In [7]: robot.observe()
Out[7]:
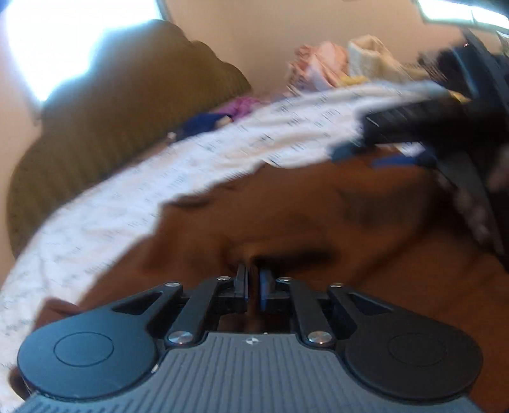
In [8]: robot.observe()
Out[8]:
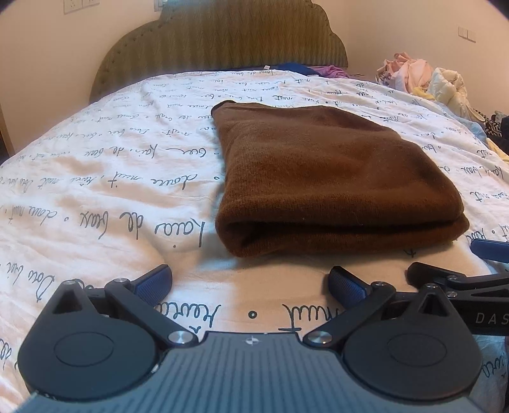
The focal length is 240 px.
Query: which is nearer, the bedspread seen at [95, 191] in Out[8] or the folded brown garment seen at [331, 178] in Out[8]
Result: From the camera's viewpoint, the closer of the bedspread seen at [95, 191] in Out[8] and the folded brown garment seen at [331, 178] in Out[8] is the folded brown garment.
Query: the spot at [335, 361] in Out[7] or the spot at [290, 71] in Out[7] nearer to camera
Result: Comparing the spot at [335, 361] in Out[7] with the spot at [290, 71] in Out[7], the nearer to the camera is the spot at [335, 361] in Out[7].
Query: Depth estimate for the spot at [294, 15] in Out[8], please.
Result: Measured from the camera, the spot at [294, 15] in Out[8] is 1199 mm away.
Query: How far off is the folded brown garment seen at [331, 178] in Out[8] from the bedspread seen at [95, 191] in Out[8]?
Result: The distance separating the bedspread seen at [95, 191] in Out[8] and the folded brown garment seen at [331, 178] in Out[8] is roughly 216 mm.
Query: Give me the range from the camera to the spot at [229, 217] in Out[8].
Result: From the look of it, the spot at [229, 217] in Out[8] is 123 mm from the camera.
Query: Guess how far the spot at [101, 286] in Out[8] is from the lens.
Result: The distance from the camera to the spot at [101, 286] in Out[8] comes out to 123 mm.
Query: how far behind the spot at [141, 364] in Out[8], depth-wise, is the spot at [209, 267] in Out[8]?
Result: From the camera, the spot at [209, 267] in Out[8] is more distant than the spot at [141, 364] in Out[8] by 99 mm.
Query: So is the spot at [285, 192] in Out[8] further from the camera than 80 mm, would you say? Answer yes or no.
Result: yes
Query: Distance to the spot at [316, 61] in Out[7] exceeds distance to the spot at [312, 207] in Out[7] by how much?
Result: From the camera, the spot at [316, 61] in Out[7] is more distant than the spot at [312, 207] in Out[7] by 552 mm.
